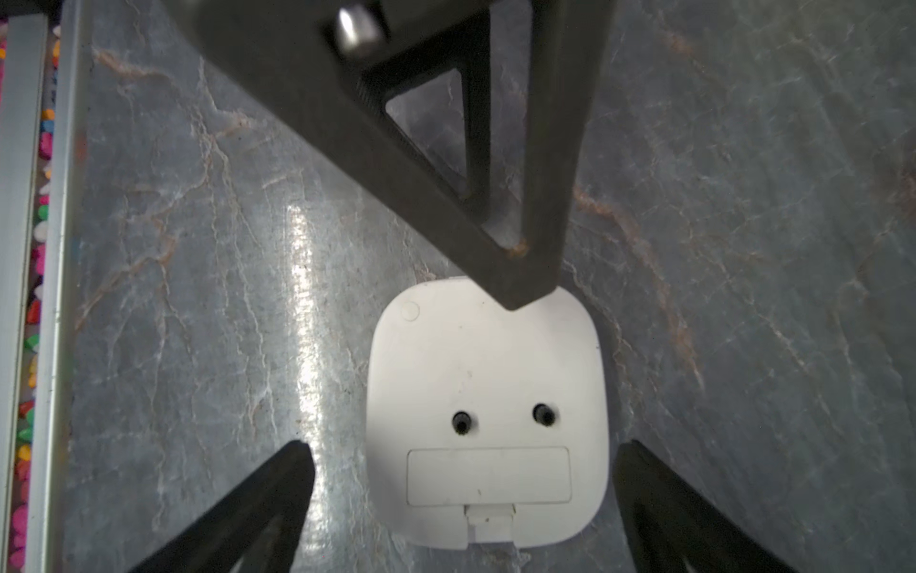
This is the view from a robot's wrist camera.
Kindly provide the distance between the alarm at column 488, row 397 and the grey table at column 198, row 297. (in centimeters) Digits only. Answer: 15.1
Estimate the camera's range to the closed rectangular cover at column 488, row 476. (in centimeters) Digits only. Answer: 11.1
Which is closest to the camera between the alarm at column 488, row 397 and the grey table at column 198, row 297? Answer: alarm
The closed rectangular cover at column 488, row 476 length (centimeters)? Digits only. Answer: 5.7
